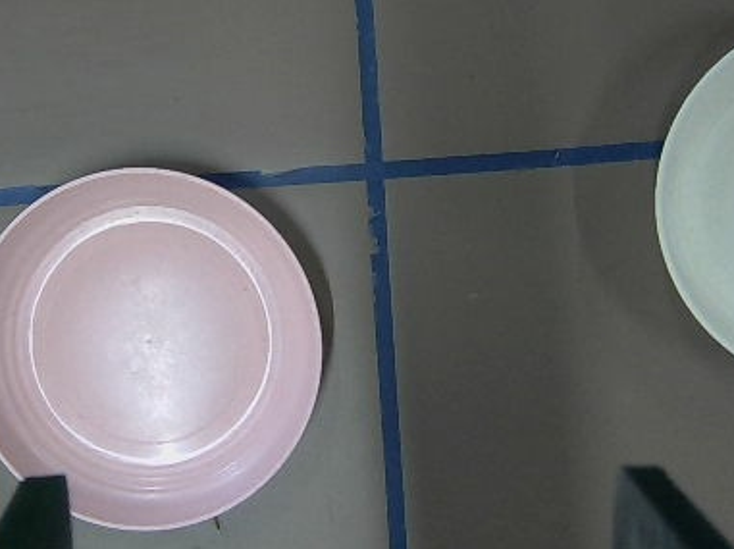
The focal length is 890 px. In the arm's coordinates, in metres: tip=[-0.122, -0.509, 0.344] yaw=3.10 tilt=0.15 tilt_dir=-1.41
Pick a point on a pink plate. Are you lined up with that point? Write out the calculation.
Pink plate: at (143, 347)
Going straight down, the gripper lands at: (315, 297)
Gap right in the image ~ -0.100 m
Gap up in the image ~ -0.029 m
Image right, in the arm's axes = (cos(yaw), sin(yaw)) = (cos(3.10), sin(3.10)) = (-0.999, 0.042)
Image up, in the arm's axes = (-sin(yaw), cos(yaw)) = (-0.042, -0.999)
Move = gap right * image right + gap up * image up = -0.100 * (-0.999, 0.042) + (-0.029) * (-0.042, -0.999) = (0.101, 0.025) m
Target = tip + move = (-0.122, -0.509) + (0.101, 0.025) = (-0.021, -0.484) m
Distance to move = sqrt(0.101**2 + 0.025**2) = 0.104 m
Lined up (within 0.02 m)? 0.104 >= 0.02, so no
